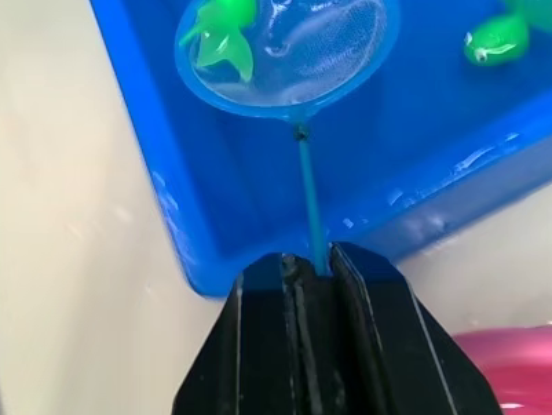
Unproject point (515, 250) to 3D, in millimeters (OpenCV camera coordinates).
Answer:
(88, 16, 196)

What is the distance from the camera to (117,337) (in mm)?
234

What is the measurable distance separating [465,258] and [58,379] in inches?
7.07

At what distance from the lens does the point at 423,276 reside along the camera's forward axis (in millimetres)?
202

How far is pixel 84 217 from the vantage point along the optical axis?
0.861 feet

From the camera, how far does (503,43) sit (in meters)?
0.200

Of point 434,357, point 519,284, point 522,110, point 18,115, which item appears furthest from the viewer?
point 18,115

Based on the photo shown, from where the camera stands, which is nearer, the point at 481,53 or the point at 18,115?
the point at 481,53

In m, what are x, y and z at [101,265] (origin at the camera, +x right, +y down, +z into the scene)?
(-0.081, 0.027, 0.250)

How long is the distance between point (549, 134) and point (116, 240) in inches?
7.39

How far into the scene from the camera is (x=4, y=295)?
26.2 cm

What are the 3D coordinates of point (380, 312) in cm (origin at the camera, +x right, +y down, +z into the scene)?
(1.3, 1.3, 6.7)

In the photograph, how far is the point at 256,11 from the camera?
0.182m

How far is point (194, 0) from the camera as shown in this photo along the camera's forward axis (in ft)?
0.608

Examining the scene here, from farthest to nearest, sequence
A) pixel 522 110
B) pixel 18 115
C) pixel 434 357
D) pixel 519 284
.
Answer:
pixel 18 115, pixel 519 284, pixel 522 110, pixel 434 357

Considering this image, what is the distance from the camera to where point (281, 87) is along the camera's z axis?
0.171 m

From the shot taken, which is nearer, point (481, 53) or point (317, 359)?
point (317, 359)

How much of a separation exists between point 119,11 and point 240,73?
0.051 metres

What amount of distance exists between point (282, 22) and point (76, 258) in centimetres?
15.0

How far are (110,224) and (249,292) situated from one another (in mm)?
197

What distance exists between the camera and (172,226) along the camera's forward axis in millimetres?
150

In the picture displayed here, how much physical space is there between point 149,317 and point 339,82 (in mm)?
130

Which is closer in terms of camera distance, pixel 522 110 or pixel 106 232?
pixel 522 110
